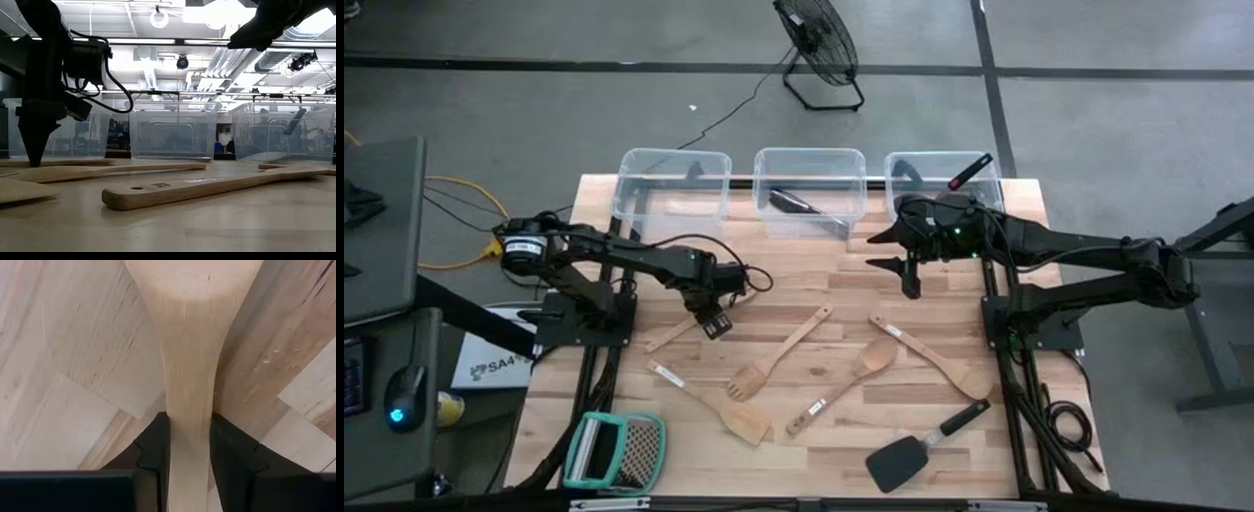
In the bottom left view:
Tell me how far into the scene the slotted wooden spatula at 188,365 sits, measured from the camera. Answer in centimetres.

8.6

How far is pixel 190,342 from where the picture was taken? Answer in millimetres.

83

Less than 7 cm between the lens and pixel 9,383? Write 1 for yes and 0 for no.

0

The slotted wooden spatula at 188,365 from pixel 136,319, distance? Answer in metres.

0.025

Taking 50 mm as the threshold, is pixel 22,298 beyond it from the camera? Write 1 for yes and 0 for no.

1

